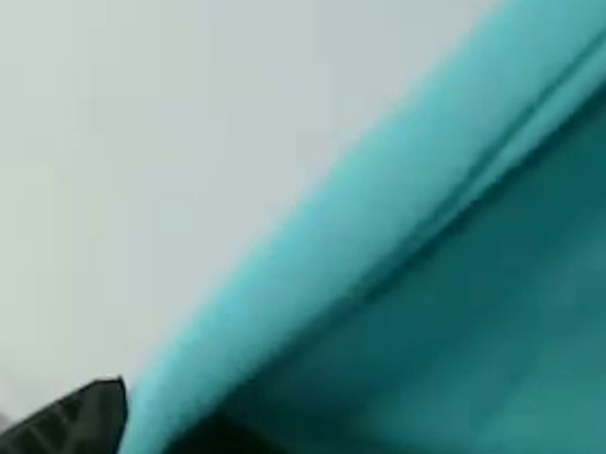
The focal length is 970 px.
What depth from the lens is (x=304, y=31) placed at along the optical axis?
51.9 centimetres

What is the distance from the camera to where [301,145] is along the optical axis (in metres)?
0.548

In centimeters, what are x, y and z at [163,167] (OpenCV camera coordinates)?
(-8.0, -3.4, 55.6)

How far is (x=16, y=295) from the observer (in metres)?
0.596

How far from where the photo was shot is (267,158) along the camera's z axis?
0.552 m

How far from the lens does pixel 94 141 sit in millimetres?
549

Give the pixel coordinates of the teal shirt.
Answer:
(542,344)

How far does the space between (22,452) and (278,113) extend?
439 millimetres

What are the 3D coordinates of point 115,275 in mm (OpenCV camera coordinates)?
(-114, 30, 588)

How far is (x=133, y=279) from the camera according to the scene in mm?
590

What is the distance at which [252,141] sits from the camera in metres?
0.548

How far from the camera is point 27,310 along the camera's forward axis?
60.0 cm
